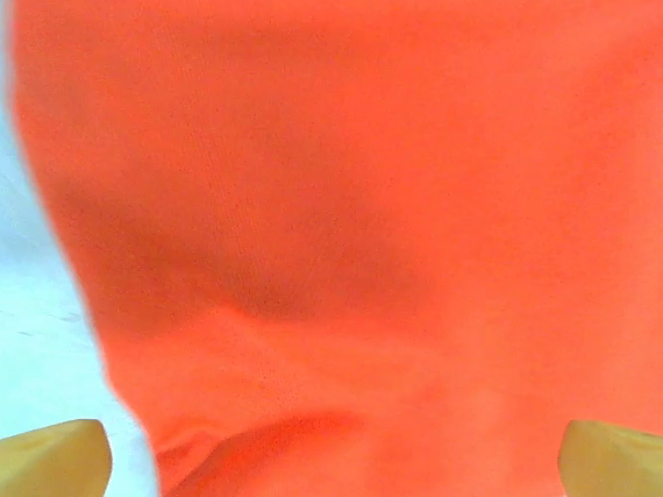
Q: What two moves in the plane normal to the approach direction would put the TCP in line with the orange cloth at (382, 235)? I need it in meters. Roughly is fine. Positive means left and down.
A: [-0.02, -0.01]
